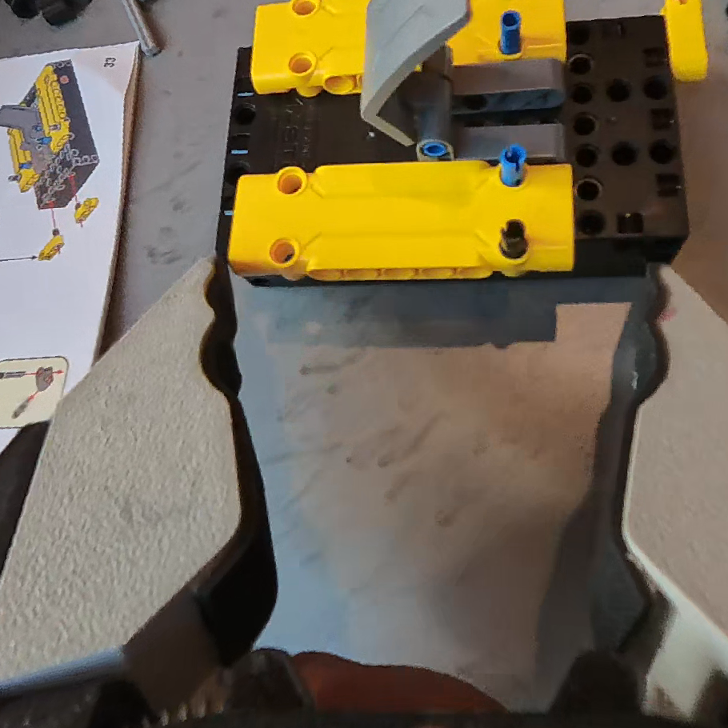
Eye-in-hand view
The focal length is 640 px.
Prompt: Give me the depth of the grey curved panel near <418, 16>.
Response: 10.8 centimeters

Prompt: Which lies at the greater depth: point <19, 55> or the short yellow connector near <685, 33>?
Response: Point <19, 55>

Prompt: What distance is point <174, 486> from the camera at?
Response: 8.3 centimeters

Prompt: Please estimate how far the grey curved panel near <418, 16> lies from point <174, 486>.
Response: 8.6 centimeters

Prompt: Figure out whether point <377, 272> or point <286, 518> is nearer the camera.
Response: Point <377, 272>

